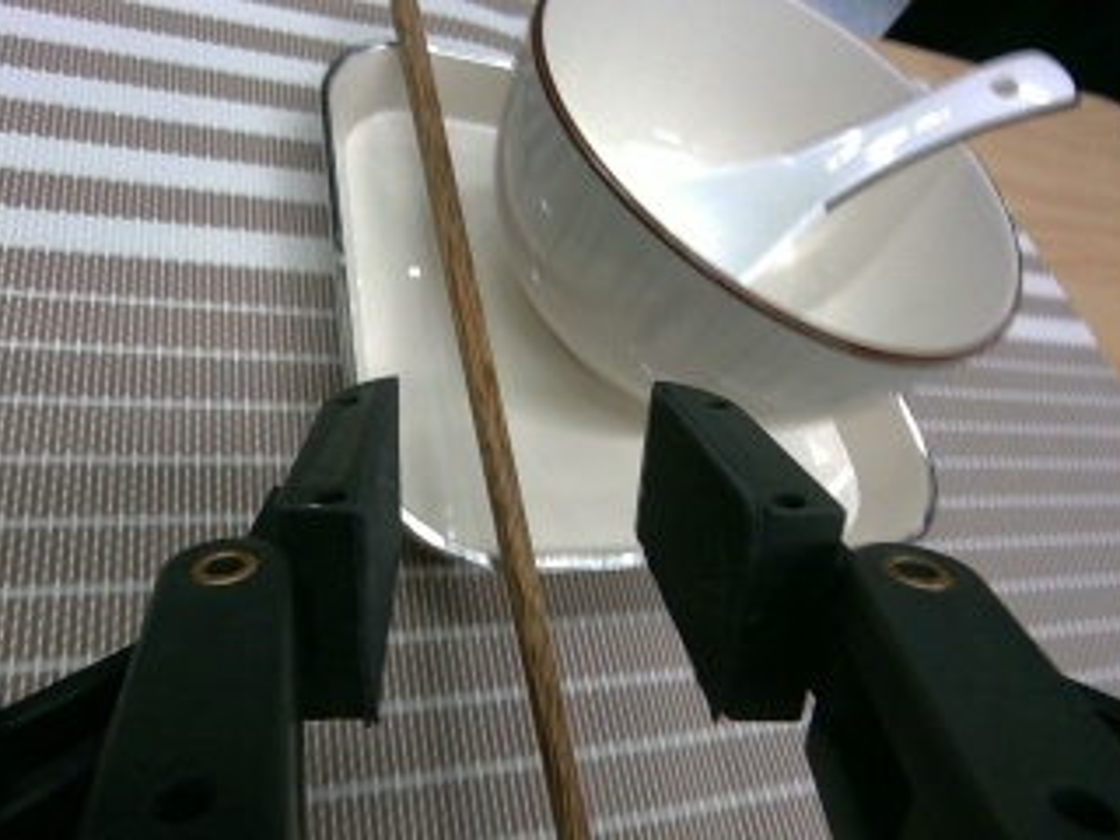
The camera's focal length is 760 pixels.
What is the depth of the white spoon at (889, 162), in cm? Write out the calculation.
Real span ≈ 9.0 cm
Edge pixels: (709, 231), (1075, 91)
Apparent span = sqrt((1075 - 709)^2 + (231 - 91)^2) = 392 px
Distance from the camera = focal length * real span / apparent span = 760 * 9.0 / 392 = 17.4 cm
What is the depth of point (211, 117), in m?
0.196
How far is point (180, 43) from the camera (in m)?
0.205
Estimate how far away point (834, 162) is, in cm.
17.9
